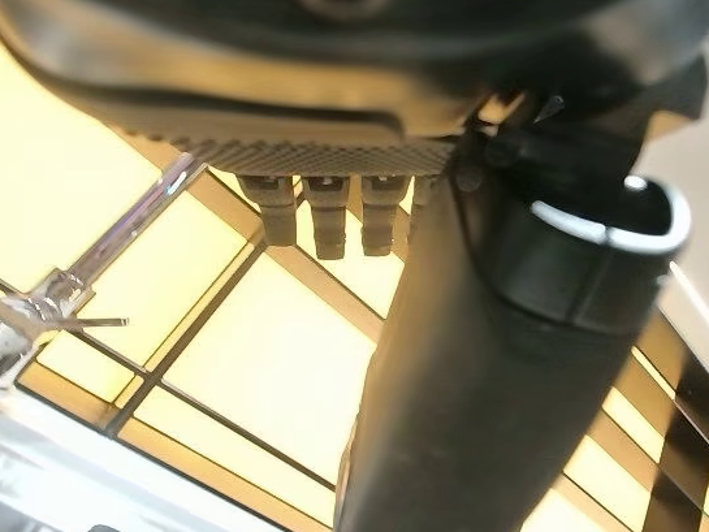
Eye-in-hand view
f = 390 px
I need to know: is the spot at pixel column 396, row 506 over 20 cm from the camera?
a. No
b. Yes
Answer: a
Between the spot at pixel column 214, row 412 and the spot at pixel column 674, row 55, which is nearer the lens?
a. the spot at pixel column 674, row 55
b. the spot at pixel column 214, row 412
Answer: a
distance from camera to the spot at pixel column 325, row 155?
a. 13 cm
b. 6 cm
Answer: b
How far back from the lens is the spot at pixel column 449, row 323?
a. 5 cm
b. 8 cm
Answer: a
